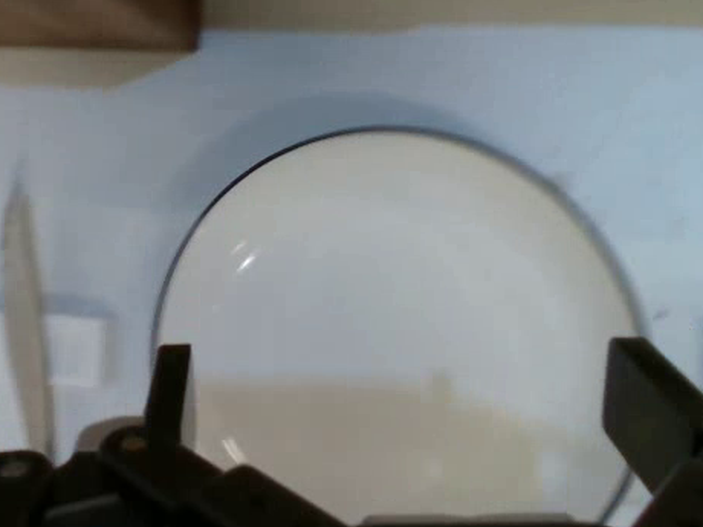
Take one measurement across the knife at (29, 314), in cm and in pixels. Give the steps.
True size ≈ 1.9 cm
Endpoints: (3, 318), (44, 313)
Size in pixels = √((44 − 3)² + (318 − 313)²) = 41 px
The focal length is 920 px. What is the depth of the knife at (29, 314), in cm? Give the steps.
Distance from the camera = focal length × true size ÷ size in pixels = 920 × 1.9 ÷ 41 = 42.6 cm
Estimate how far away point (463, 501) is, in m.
0.36
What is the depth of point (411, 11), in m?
0.39
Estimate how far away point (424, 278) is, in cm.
37.3
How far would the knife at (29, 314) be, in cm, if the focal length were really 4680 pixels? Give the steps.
Distance from the camera = focal length × true size ÷ size in pixels = 4680 × 1.9 ÷ 41 = 216.9 cm
